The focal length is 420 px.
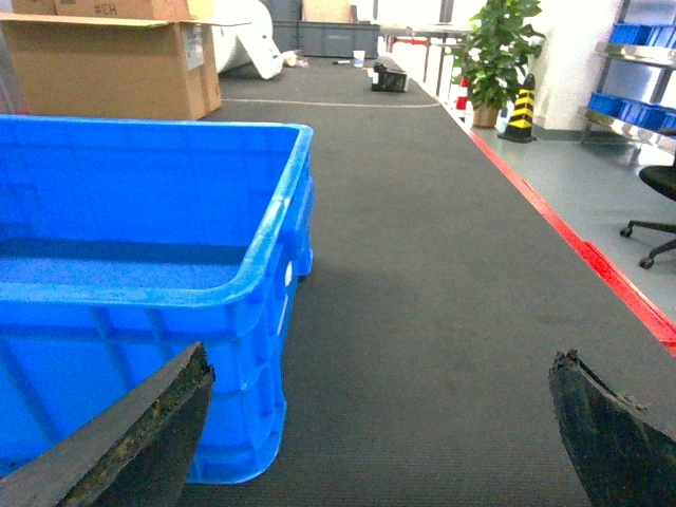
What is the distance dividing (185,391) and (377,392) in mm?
301

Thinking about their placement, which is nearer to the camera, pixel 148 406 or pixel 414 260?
pixel 148 406

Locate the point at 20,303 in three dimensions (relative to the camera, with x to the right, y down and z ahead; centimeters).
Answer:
(-15.4, 2.0, 19.9)

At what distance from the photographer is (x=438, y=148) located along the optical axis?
1023mm

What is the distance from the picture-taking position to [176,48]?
3.432 ft

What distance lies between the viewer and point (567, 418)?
95 millimetres

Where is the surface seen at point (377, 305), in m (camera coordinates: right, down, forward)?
(0.035, 0.049, 0.473)

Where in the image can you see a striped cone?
(518,106)

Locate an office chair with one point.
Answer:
(663,181)

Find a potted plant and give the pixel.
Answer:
(496, 54)

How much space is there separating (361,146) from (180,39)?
1.717ft

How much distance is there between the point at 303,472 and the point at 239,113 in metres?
1.179

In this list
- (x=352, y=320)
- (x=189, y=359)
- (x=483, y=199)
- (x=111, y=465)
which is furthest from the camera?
(x=483, y=199)

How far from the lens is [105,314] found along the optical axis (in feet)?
0.692

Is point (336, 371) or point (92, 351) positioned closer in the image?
point (92, 351)

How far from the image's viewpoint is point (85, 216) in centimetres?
52.5

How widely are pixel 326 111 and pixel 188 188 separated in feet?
3.104

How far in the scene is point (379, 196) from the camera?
2.509ft

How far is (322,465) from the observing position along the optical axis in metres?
0.312

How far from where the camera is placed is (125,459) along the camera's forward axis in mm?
69
